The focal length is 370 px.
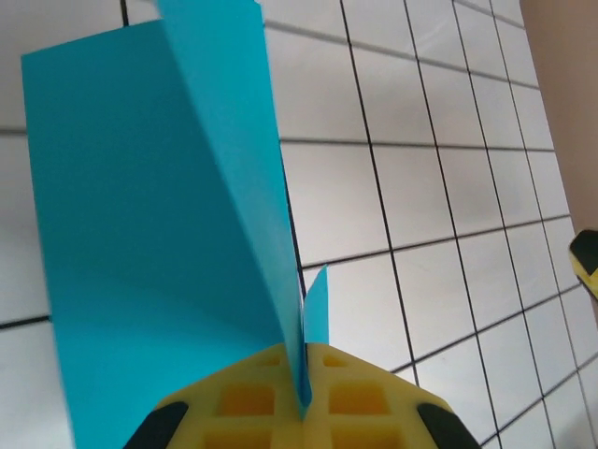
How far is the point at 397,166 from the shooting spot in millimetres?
358

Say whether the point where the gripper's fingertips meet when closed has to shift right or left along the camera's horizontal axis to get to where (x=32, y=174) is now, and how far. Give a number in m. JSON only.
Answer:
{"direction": "left", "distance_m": 0.137}

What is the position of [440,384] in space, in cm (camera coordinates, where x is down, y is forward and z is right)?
(14.6, 33.9, 13.2)

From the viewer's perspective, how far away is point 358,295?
0.304m

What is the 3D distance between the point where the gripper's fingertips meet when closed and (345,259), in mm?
213

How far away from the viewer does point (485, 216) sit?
42.6 cm

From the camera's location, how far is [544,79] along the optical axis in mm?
589

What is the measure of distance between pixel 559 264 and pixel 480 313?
20.8 centimetres

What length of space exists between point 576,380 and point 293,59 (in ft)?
1.731

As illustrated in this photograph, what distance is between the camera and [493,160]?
0.459 metres

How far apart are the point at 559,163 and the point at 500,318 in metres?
0.312

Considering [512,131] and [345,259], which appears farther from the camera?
[512,131]

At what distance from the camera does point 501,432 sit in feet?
1.230

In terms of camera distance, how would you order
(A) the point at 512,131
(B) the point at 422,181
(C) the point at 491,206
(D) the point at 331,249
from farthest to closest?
(A) the point at 512,131
(C) the point at 491,206
(B) the point at 422,181
(D) the point at 331,249

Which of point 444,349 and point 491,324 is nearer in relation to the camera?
point 444,349

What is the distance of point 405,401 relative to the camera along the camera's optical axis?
64mm

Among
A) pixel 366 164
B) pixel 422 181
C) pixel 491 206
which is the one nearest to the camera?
pixel 366 164

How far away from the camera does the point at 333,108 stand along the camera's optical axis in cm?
32.5

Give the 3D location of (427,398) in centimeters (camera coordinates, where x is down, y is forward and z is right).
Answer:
(3.1, 6.5, 2.3)

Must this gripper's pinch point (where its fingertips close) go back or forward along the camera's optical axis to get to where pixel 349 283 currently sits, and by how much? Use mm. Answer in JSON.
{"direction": "forward", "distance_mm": 207}

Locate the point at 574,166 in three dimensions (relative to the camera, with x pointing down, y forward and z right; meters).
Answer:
(-0.096, 0.579, 0.439)

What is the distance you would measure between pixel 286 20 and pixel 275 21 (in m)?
0.013

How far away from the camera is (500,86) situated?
0.503 m

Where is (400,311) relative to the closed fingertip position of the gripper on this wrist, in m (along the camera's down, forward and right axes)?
(0.041, 0.233, 0.090)

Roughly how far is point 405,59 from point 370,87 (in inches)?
2.98

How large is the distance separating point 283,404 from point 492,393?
400 millimetres

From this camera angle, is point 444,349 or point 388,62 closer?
point 444,349
